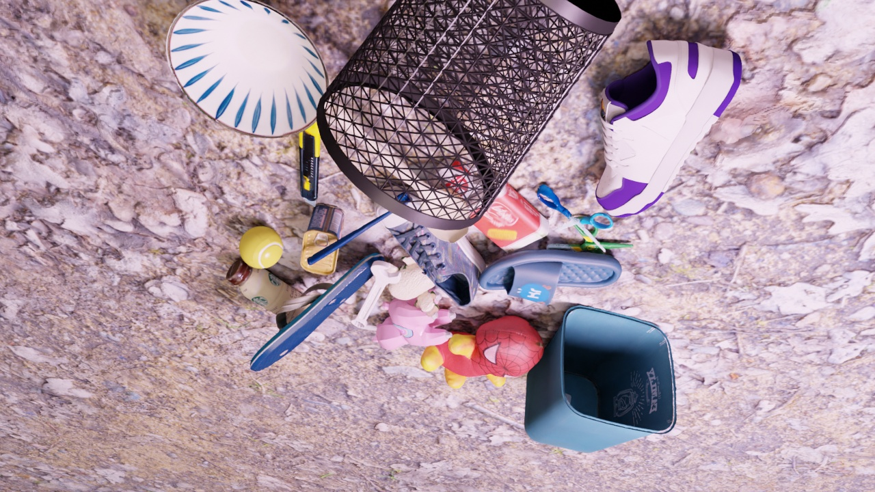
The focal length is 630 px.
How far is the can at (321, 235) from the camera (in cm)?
94.1
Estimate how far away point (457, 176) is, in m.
0.839
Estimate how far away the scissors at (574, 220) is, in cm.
84.7
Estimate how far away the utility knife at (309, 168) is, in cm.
85.2
